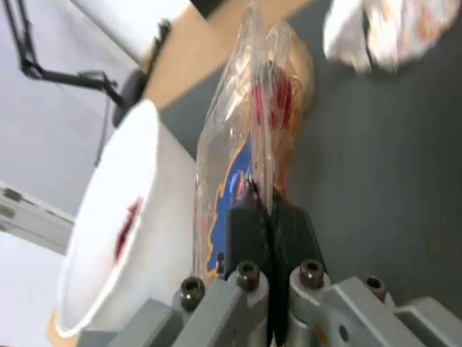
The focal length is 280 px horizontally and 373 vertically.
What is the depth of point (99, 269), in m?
0.40
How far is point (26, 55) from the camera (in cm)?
74.2
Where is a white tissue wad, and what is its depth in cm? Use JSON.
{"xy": [408, 24], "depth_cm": 19.9}
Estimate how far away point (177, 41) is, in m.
0.70
